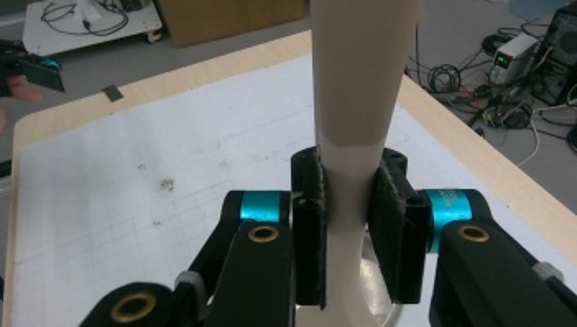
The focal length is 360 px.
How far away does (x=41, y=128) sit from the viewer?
0.555 metres

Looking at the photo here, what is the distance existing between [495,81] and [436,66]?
0.930ft

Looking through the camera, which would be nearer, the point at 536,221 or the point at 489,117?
the point at 536,221

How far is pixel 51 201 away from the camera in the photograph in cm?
44.6

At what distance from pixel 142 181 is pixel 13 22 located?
249.0cm

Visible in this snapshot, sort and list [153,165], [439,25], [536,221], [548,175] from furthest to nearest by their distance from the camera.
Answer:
[439,25] → [548,175] → [153,165] → [536,221]

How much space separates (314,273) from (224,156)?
40.7cm

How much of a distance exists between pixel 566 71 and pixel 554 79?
0.188 ft

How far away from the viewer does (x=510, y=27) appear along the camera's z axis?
6.356ft

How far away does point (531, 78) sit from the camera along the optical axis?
58.44 inches

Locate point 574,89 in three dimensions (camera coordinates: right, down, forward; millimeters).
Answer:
(1174, -304, 1390)

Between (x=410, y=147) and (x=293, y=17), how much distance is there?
69.09 inches

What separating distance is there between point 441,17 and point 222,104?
1.969 metres

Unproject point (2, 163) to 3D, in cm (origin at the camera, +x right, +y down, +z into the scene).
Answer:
(-104.4, 0.0, 136.1)

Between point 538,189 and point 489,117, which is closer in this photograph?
point 538,189

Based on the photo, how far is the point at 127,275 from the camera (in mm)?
373

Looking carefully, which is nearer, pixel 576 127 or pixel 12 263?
pixel 12 263

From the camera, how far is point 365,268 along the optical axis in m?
0.350

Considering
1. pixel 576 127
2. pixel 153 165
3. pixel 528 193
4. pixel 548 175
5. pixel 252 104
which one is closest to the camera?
pixel 528 193

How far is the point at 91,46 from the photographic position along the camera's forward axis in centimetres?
200.5

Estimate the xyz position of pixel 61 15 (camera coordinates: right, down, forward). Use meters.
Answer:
(-1.275, -0.835, 2.077)

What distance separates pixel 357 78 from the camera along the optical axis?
0.068m

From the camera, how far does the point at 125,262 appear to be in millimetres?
383
